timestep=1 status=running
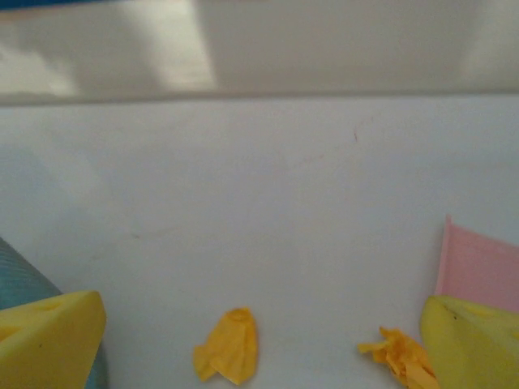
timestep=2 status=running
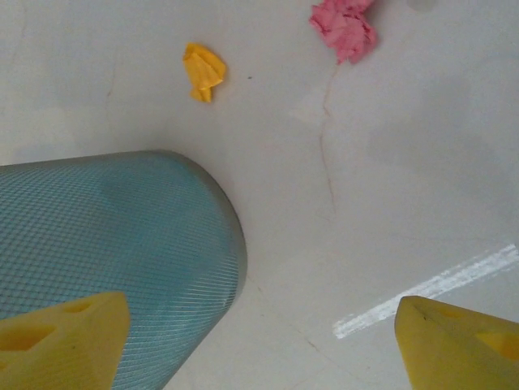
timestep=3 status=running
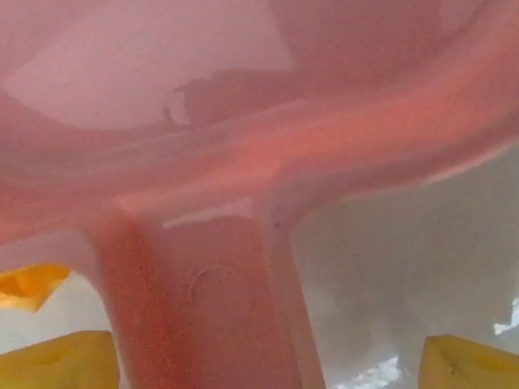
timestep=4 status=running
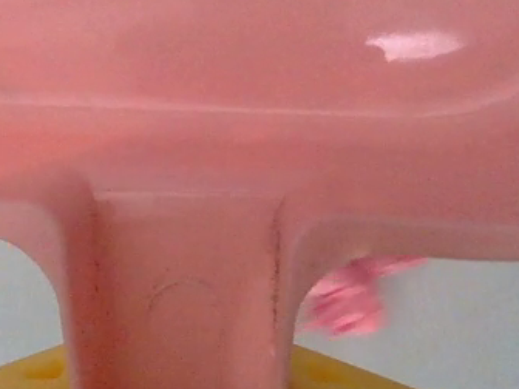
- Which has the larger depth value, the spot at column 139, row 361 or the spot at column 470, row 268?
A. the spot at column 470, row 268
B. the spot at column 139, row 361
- A. the spot at column 470, row 268
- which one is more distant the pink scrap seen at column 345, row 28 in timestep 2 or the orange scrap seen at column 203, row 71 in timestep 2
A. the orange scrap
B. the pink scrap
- A. the orange scrap
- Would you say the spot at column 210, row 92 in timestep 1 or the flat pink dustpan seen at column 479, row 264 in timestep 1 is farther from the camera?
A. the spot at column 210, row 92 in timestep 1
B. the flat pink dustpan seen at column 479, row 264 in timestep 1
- A. the spot at column 210, row 92 in timestep 1
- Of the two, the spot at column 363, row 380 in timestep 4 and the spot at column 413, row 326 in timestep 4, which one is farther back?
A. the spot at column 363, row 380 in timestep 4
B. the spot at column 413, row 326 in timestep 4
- B. the spot at column 413, row 326 in timestep 4
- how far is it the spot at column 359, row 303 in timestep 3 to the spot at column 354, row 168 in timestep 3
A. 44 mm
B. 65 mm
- A. 44 mm
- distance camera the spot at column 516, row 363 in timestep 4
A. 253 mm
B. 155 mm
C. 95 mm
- A. 253 mm
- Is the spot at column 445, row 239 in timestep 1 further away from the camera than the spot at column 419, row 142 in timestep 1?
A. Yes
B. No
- B. No
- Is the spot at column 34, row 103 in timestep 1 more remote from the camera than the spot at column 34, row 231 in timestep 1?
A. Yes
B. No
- A. Yes
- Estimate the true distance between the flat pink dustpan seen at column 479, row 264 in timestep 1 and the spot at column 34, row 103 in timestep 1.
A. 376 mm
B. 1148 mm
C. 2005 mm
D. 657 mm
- D. 657 mm
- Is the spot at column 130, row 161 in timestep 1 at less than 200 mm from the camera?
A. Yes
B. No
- B. No
